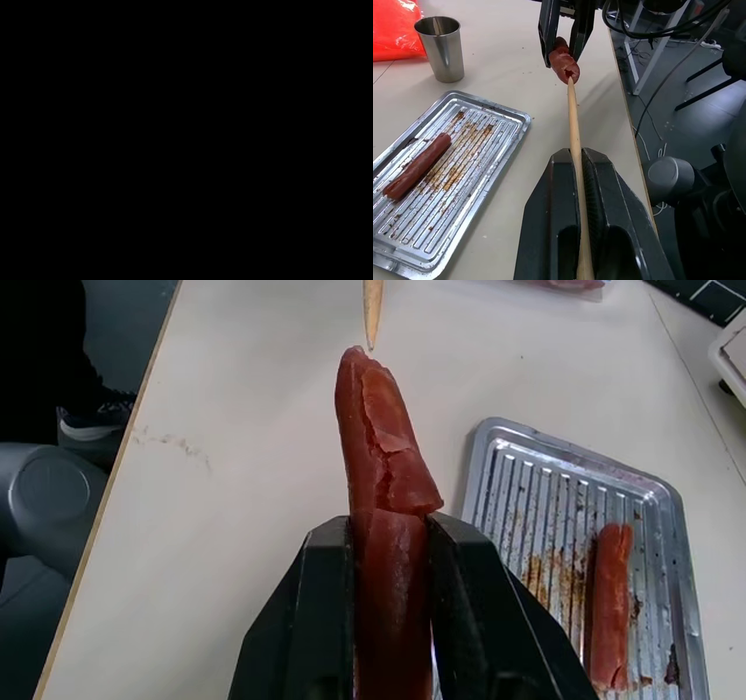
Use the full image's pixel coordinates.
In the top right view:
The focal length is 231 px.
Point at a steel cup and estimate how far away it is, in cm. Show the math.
Pixel: (440, 46)
Opposite edges: (426, 55), (460, 41)
Apparent size = √((460 − 426)² + (55 − 41)²) = 37 px
Real size ≈ 5.4 cm
Depth = focal length × real size ÷ apparent size = 231 × 5.4 ÷ 37 = 33.7 cm
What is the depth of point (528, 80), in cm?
40.7
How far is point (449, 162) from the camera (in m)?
0.278
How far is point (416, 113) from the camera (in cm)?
32.8
